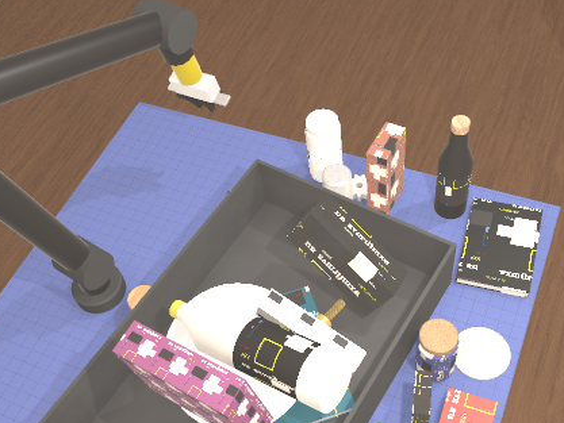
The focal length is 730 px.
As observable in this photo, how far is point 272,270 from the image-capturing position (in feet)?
4.384

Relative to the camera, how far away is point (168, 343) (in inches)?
39.98

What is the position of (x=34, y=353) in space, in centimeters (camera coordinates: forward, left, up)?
(129.0, 44.2, -25.4)

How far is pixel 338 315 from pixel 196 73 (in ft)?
1.613

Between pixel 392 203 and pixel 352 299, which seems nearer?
pixel 352 299

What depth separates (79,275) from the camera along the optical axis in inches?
48.44

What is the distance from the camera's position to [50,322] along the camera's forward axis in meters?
1.326

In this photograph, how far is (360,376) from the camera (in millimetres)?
1192

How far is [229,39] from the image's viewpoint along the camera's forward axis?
9.537 feet

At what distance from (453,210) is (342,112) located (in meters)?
1.306

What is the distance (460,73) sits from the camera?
8.695 feet

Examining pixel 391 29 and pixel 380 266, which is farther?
pixel 391 29

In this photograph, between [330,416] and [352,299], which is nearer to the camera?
[330,416]

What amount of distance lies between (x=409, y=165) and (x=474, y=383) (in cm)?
132.9

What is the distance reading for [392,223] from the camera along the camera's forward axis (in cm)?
123.9

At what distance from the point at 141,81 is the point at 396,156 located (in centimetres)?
173.8

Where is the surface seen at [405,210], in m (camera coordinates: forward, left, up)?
(1.390, -0.236, 0.002)
